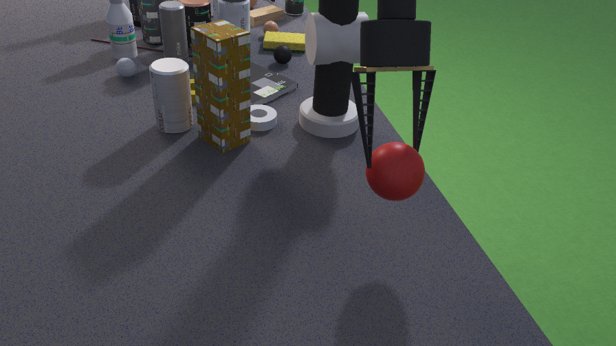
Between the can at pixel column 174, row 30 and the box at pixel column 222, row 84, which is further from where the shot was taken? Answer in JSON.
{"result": "can"}
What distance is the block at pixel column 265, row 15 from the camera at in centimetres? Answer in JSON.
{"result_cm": 138.8}
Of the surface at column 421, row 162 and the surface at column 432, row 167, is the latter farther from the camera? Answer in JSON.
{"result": true}
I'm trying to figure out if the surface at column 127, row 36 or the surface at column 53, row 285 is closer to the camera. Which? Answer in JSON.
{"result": "surface at column 53, row 285"}
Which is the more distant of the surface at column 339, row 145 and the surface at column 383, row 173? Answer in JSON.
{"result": "surface at column 339, row 145"}
